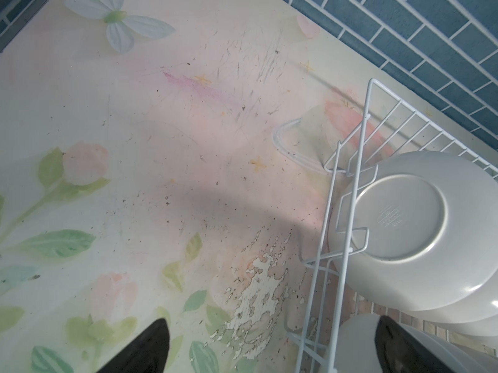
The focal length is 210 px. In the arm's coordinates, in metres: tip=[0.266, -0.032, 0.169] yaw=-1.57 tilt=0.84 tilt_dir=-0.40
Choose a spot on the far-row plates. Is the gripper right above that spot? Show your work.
Far-row plates: pixel (434, 233)
Going straight down, the gripper lands at: (211, 294)
Error right in the picture ≈ 0.191 m
Error up in the picture ≈ 0.054 m
Picture right, in the arm's axes = (cos(yaw), sin(yaw)) = (cos(-1.57), sin(-1.57)) = (0.001, -1.000)
Picture up, in the arm's axes = (-sin(yaw), cos(yaw)) = (1.000, 0.001)
Move = error right · picture right + error up · picture up = 0.191 · (0.001, -1.000) + 0.054 · (1.000, 0.001) = (0.054, -0.191) m
New position = tip + move = (0.266, -0.032) + (0.054, -0.191) = (0.320, -0.223) m
Length of the move = √(0.054² + (-0.191)²) = 0.198 m
Lined up (within 0.02 m)? 0.198 ≥ 0.02, so no
